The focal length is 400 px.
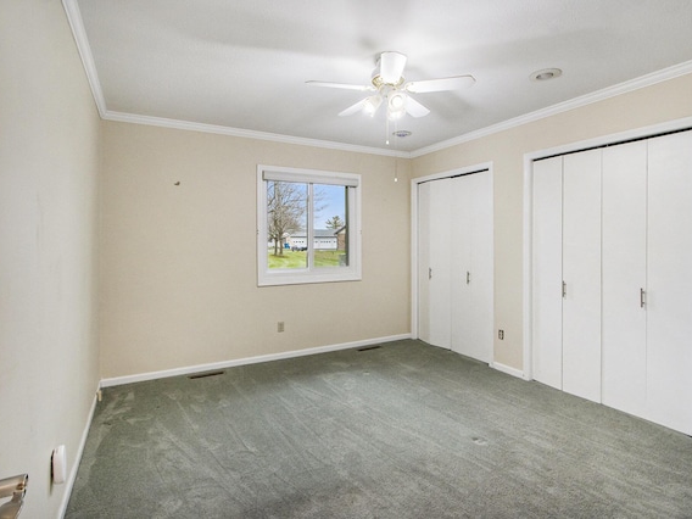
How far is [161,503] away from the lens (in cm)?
210

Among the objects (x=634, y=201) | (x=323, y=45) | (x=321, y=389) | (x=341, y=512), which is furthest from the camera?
(x=321, y=389)

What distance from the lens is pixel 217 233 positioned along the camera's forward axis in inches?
167

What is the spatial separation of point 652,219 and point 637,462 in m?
1.69

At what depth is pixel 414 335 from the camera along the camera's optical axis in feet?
17.8

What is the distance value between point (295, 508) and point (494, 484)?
3.61 ft

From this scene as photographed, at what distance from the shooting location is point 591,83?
3050mm

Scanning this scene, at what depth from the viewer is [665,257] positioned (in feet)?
9.46

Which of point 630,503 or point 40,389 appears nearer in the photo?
point 40,389

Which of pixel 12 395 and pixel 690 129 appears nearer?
pixel 12 395

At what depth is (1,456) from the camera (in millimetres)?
1169

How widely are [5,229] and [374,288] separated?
4.25 metres

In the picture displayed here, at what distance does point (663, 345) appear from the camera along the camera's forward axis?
2914 millimetres

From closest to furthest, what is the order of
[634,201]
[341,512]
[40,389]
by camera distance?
[40,389], [341,512], [634,201]

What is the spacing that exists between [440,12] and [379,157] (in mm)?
3084

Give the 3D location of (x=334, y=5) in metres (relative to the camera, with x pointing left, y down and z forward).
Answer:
(0.06, -1.32, 2.09)

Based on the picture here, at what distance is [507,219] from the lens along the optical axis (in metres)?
4.08

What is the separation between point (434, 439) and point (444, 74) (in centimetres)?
259

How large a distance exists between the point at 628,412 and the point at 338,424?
2280 millimetres

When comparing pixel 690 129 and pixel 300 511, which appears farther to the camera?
pixel 690 129

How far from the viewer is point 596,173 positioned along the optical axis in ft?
10.9

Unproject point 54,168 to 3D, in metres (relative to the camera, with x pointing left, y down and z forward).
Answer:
(1.31, -0.41, 1.83)

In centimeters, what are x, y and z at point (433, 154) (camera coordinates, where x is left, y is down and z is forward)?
(-110, -132, 504)
